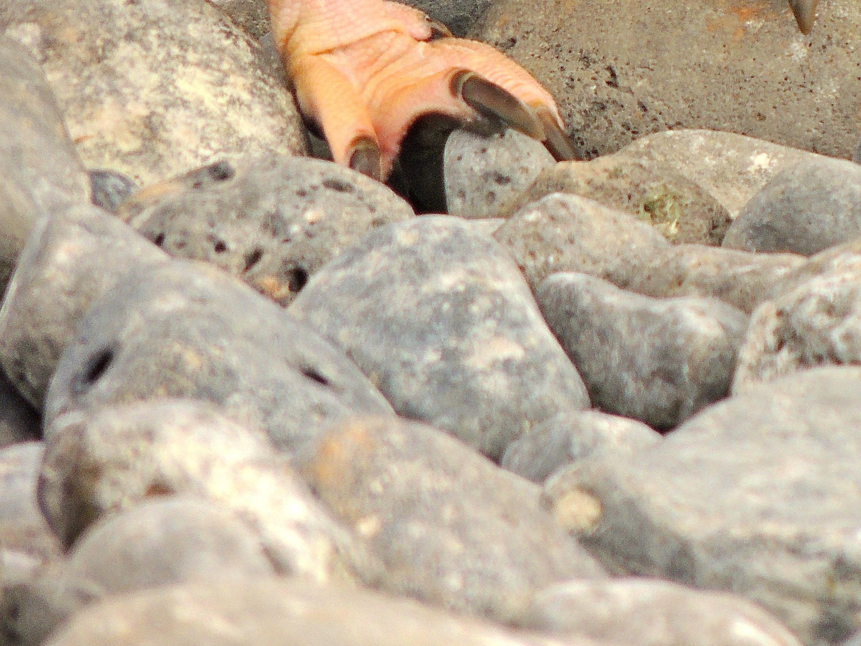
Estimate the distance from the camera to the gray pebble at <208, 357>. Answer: 63.3 cm
